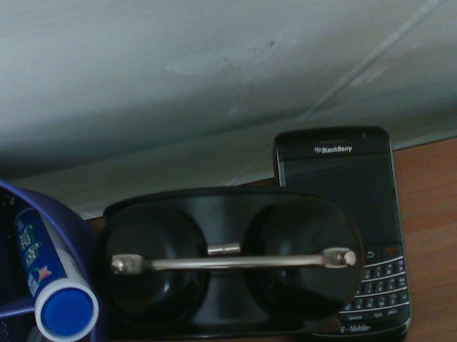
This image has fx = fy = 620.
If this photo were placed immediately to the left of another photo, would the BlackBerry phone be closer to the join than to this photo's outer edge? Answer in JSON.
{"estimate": "yes"}
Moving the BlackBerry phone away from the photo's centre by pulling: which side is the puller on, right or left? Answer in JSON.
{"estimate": "right"}
